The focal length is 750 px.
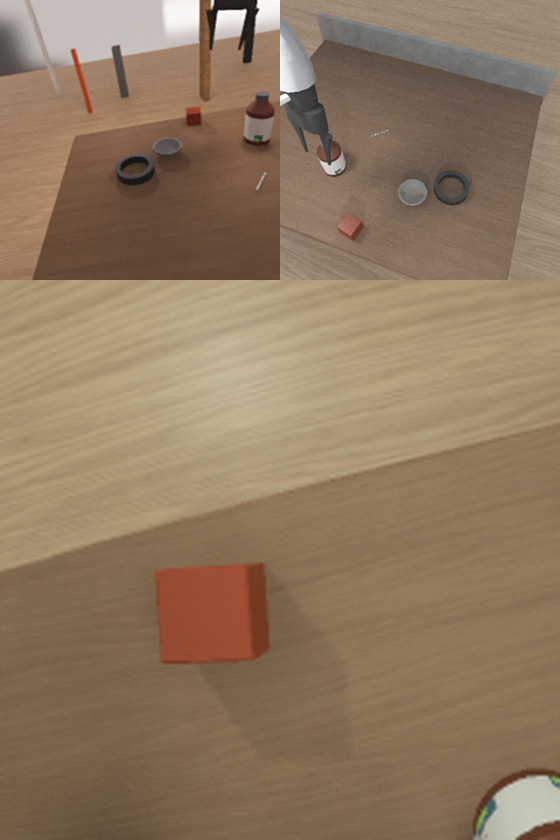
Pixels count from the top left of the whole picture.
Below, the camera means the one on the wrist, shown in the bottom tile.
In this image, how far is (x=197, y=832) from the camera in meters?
0.411

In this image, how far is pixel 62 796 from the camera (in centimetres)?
42.6

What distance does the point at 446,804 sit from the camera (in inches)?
15.26

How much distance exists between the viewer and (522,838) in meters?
0.297

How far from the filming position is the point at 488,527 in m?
0.383

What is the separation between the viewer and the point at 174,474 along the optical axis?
105.8 cm

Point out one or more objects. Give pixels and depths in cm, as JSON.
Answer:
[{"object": "cube", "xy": [211, 614], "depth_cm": 36.0}]

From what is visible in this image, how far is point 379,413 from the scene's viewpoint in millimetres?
1008

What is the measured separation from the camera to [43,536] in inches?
43.07
